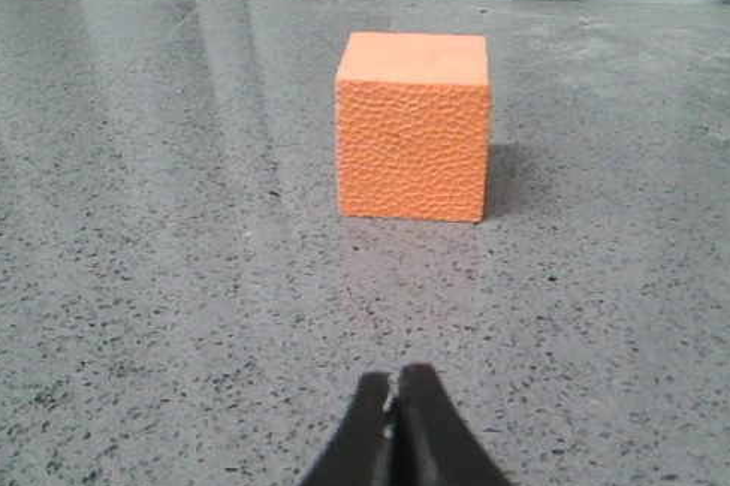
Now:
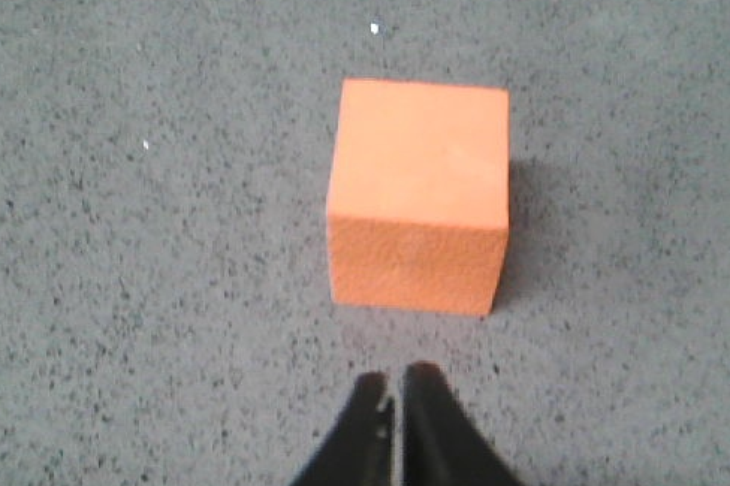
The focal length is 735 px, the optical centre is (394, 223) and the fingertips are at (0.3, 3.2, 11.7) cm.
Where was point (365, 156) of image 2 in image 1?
[369, 57]
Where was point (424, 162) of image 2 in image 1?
[417, 59]
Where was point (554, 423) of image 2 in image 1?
[547, 281]
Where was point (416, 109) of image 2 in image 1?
[411, 41]
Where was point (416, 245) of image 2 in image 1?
[412, 117]
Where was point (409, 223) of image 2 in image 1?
[405, 85]
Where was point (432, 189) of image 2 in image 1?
[424, 69]
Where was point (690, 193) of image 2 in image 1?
[656, 159]
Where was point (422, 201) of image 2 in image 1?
[416, 75]
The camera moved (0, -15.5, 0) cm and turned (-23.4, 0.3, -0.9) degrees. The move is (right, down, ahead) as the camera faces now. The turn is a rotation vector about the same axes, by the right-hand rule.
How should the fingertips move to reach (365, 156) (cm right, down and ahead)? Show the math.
In image 1: (369, 57)
Lens distortion: small
With the camera's turn undone = (369, 57) rotated by (23.4, -0.3, 0.9) degrees = (365, -314)
Parallax in y = -314 - 156 = -470 px
Pixels from centre = -314 - 223 = -537 px
Depth = (focal length × move down - pixels from centre × move ahead) / parallax = (735 × (-15.5) - (-537) × 0) / (-470) = (-11392.5 - 0) / (-470) = -11392.5 / (-470) = 24.2 cm
Right of the camera = (x - centre x) × depth / focal length = (365 - 394) × 24.2 / 735 = -1.0 cm
Down from the camera = (y - centre y) × depth / focal length = (156 - 223) × 24.2 / 735 = -2.2 cm
Offset = (right, down, depth) - fingertips = (-1.0, -2.2, 24.2) - (0.3, 3.2, 11.7) = (-1.3, -5.4, 12.5) cm
Between the fingers? no
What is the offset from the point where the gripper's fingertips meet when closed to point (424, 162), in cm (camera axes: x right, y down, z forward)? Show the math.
In image 1: (417, 59)
Lens distortion: small
With the camera's turn undone = (417, 59) rotated by (23.4, -0.3, 0.9) degrees = (423, -310)
Parallax in y = -310 - 162 = -472 px
Pixels from centre = -310 - 223 = -533 px
Depth = (focal length × move down - pixels from centre × move ahead) / parallax = (735 × (-15.5) - (-533) × 0) / (-472) = (-11392.5 - 0) / (-472) = -11392.5 / (-472) = 24.1 cm
Right of the camera = (x - centre x) × depth / focal length = (424 - 394) × 24.1 / 735 = 1.0 cm
Down from the camera = (y - centre y) × depth / focal length = (162 - 223) × 24.1 / 735 = -2.0 cm
Offset = (right, down, depth) - fingertips = (1.0, -2.0, 24.1) - (0.3, 3.2, 11.7) = (0.7, -5.2, 12.4) cm
Between the fingers? no
